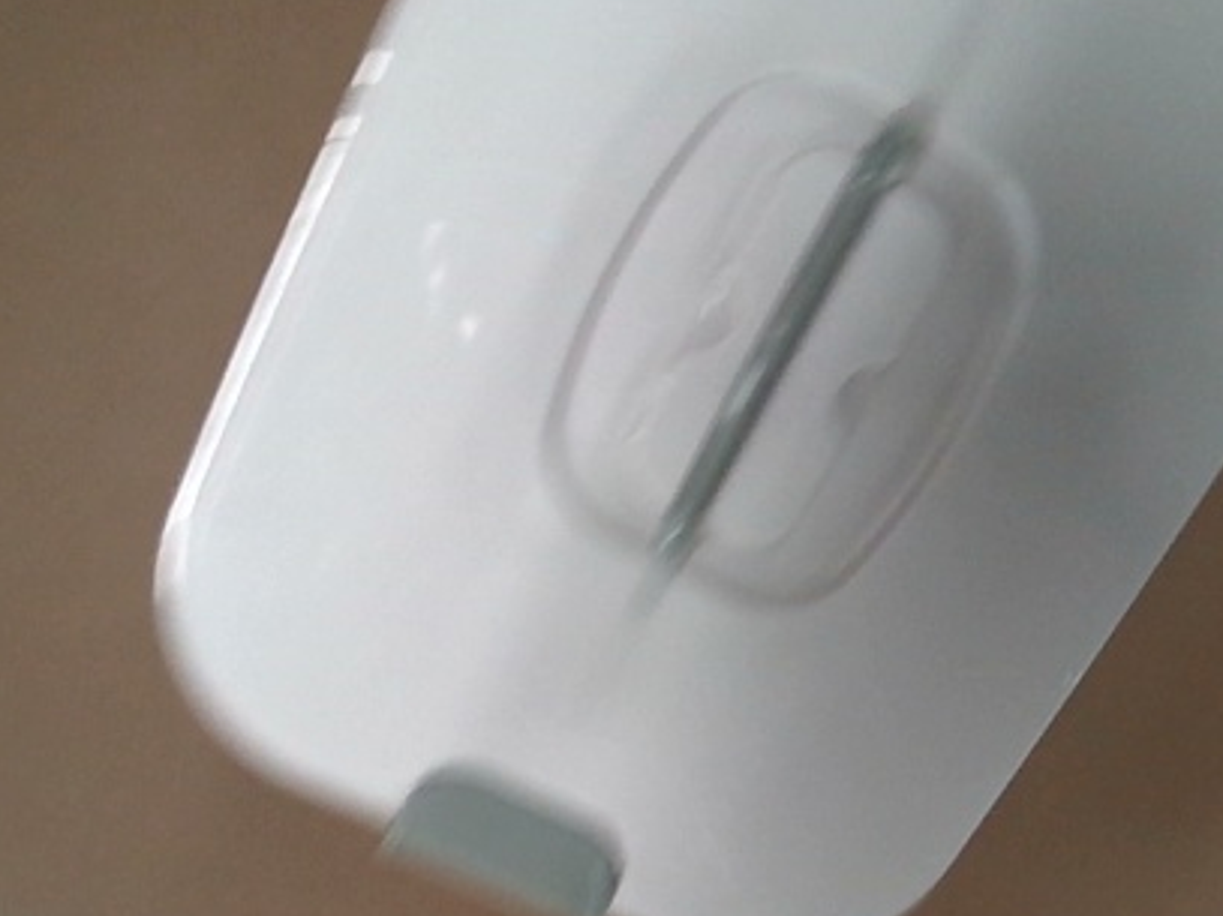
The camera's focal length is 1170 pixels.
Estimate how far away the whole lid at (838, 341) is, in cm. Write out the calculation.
Physical span ≈ 23.8 cm
Edge pixels: (340, 112), (1194, 506)
Apparent span = sqrt((1194 - 340)^2 + (506 - 112)^2) = 941 px
Depth = focal length * physical span / apparent span = 1170 * 23.8 / 941 = 29.6 cm
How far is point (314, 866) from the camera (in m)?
0.488
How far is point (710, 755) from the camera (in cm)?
32.7
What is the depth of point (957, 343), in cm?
29.6
